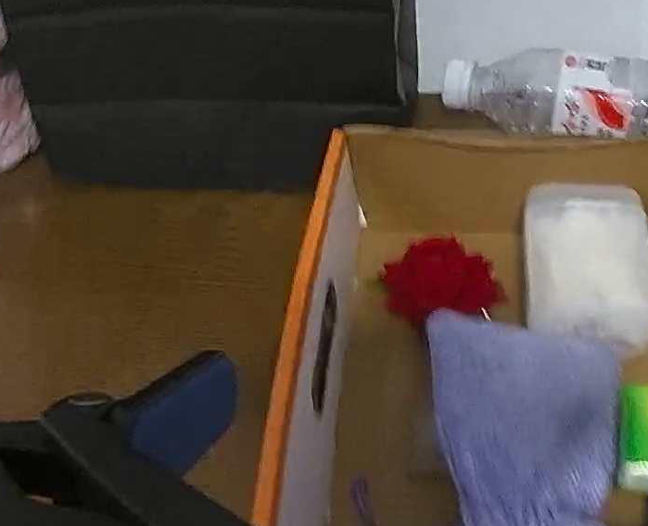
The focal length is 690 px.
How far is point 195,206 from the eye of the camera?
1.443 ft

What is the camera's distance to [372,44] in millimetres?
353

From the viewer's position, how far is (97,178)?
0.461m

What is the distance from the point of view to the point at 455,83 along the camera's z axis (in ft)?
1.404

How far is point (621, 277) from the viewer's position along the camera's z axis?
0.311m

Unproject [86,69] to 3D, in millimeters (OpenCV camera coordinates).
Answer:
(-152, -115, 404)

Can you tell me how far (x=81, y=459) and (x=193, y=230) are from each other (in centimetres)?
34.6

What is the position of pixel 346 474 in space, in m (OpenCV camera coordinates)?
(0.007, 0.095, 0.303)

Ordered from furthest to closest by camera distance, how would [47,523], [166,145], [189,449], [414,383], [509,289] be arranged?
[166,145]
[509,289]
[414,383]
[189,449]
[47,523]

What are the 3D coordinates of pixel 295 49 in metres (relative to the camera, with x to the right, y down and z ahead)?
(-0.018, -0.115, 0.365)

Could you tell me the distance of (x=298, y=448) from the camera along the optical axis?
0.849 ft

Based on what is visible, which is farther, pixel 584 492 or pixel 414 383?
pixel 414 383

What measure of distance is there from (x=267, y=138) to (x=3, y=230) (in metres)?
0.202

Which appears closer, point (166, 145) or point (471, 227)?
point (471, 227)

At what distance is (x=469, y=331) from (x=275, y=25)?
19.0 centimetres

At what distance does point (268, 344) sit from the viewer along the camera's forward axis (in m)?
0.358

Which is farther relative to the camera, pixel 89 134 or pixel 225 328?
pixel 89 134

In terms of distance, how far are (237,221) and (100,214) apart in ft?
0.324

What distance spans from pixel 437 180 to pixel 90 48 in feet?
0.734

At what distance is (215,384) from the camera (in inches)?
5.37

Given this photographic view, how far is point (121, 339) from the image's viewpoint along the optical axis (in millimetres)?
373

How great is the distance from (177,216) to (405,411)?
20.0 cm

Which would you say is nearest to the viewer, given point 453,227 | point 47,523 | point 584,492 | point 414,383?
point 47,523
